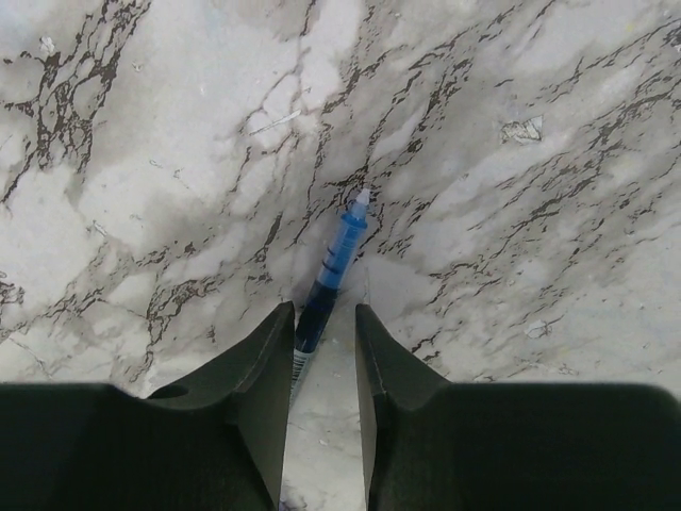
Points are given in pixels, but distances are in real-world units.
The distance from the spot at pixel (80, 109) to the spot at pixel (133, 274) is 6cm.
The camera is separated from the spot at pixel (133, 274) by 16cm.
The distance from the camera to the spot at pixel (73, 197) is 15cm.
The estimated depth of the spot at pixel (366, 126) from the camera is 13cm.
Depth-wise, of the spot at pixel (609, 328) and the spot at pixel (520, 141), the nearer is the spot at pixel (520, 141).
